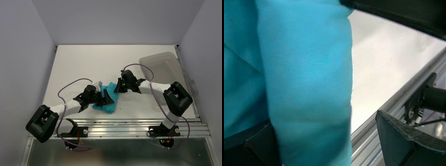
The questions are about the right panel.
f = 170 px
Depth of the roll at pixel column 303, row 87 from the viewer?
about 4 inches
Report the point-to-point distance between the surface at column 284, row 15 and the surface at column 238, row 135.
about 3 inches
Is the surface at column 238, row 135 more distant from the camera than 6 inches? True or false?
false
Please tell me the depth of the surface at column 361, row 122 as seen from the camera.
about 11 inches
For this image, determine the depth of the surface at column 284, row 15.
about 4 inches
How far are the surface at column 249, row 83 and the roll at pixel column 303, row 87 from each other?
about 2 inches
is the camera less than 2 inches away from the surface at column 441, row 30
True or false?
false
